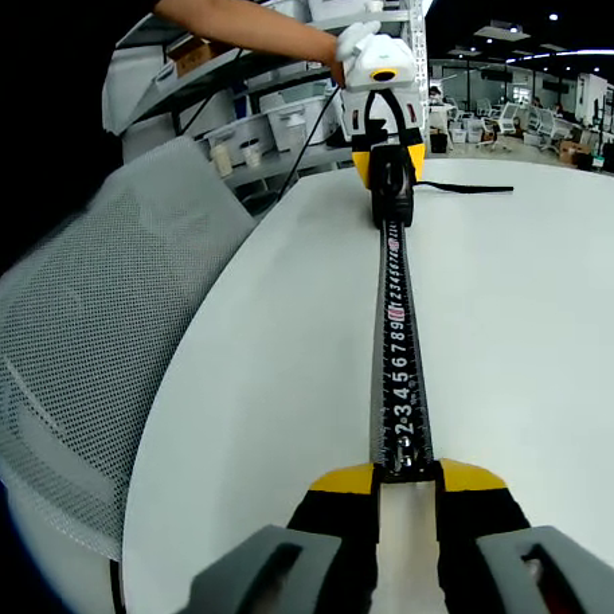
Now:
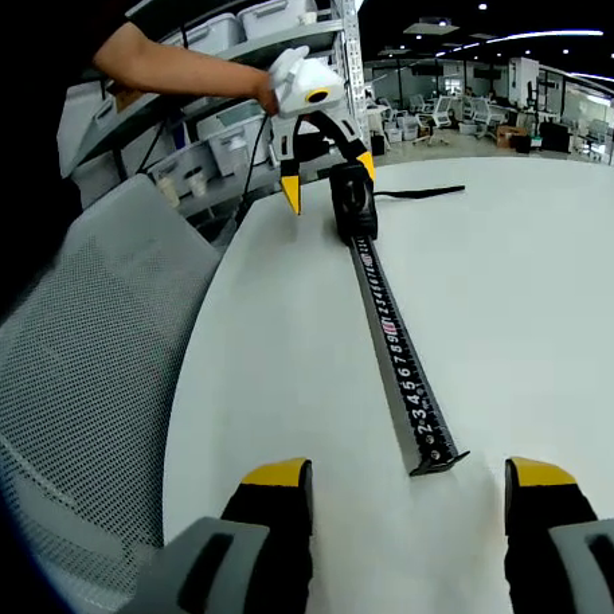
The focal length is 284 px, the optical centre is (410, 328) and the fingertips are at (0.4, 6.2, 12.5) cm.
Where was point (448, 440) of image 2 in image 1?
[428, 443]
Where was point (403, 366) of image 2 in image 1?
[400, 355]
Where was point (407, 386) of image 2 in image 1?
[398, 377]
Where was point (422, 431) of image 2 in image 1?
[400, 431]
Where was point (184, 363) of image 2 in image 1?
[193, 322]
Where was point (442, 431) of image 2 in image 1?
[424, 433]
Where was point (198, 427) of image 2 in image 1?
[189, 384]
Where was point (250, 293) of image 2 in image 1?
[274, 265]
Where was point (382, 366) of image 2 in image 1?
[375, 353]
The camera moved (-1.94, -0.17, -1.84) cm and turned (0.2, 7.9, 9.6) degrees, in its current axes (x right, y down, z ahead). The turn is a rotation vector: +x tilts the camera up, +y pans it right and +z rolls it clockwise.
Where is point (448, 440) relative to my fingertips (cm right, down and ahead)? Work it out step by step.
In image 1: (428, 443)
Lens distortion: small
Corrected for the turn = (428, 443) rotated by (-0.2, -7.9, -9.6) degrees = (408, 442)
Disparity in x = 408 − 448 = -40 px
Pixels from centre = 408 − 410 = -2 px
Depth = (focal length × move right − pixels from centre × move ahead) / disparity = (284 × (-1.94) − (-2) × (-1.84)) / (-40) = (-550.96 − 3.68) / (-40) = -554.64 / (-40) = 13.9 cm
Right of the camera ≈ 2.0 cm
Down from the camera ≈ 5.8 cm
From the fingertips = (right, down, depth) − fingertips = (2.0, 5.8, 13.9) − (0.4, 6.2, 12.5) = (1.6, -0.4, 1.4) cm
Between the fingers? maybe
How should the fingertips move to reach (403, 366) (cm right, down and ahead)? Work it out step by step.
In image 1: (400, 355)
Lens distortion: small
Corrected for the turn = (400, 355) rotated by (-0.2, -7.9, -9.6) degrees = (365, 361)
Disparity in x = 365 − 403 = -38 px
Pixels from centre = 365 − 410 = -45 px
Depth = (focal length × move right − pixels from centre × move ahead) / disparity = (284 × (-1.94) − (-45) × (-1.84)) / (-38) = (-550.96 − 82.8) / (-38) = -633.76 / (-38) = 16.7 cm
Right of the camera = (x − centre x) × depth / focal length = (403 − 410) × 16.7 / 284 = -0.4 cm
Down from the camera = (y − centre y) × depth / focal length = (366 − 328) × 16.7 / 284 = 2.2 cm
From the fingertips = (right, down, depth) − fingertips = (-0.4, 2.2, 16.7) − (0.4, 6.2, 12.5) = (-0.8, -4.0, 4.2) cm
Between the fingers? no
